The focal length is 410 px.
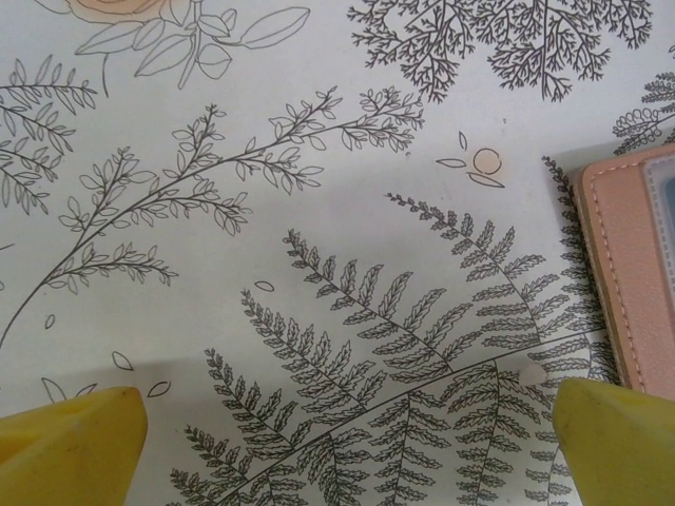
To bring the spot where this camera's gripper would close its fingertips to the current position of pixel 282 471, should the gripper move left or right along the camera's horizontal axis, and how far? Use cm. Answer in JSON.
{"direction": "left", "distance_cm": 1.7}

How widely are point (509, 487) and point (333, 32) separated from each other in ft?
0.429

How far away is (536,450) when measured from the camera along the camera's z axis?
0.353 ft

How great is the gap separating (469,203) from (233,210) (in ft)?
0.207

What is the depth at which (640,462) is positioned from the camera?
0.222 feet

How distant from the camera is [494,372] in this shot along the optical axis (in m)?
0.108

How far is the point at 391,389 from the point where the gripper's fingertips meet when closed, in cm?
1.9

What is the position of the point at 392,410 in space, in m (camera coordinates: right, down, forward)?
(0.014, 0.041, 0.108)

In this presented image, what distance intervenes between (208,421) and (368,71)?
10.3 centimetres

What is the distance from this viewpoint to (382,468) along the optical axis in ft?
0.353

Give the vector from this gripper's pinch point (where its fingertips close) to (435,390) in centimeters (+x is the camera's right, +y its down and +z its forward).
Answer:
(2.3, 0.2, 1.5)

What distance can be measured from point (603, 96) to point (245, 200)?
0.101 metres

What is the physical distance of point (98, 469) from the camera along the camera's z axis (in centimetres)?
7.9

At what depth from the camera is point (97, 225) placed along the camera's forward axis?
11.0 cm

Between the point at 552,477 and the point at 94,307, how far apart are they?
0.130 m

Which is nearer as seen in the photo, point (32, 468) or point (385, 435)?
point (32, 468)

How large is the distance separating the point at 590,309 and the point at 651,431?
48mm

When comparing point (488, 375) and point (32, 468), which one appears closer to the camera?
point (32, 468)

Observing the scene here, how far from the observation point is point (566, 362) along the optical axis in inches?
4.27

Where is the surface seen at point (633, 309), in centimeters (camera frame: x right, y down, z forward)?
(7.6, 1.4, 10.5)

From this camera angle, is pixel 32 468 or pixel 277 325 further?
pixel 277 325

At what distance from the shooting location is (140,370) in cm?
10.8

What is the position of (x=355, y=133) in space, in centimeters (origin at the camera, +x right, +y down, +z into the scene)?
(0.4, -3.2, 11.0)

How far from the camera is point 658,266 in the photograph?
106 millimetres

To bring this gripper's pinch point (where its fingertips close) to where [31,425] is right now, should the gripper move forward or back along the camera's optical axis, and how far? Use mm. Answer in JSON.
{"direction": "back", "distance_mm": 20}
